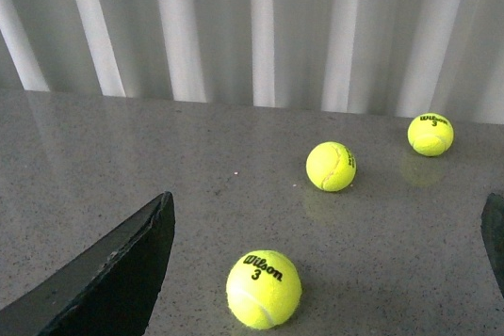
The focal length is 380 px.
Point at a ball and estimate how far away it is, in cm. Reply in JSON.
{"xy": [263, 284], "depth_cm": 32.1}
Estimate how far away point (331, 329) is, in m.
0.346
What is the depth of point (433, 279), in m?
0.400
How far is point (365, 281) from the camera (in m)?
0.393
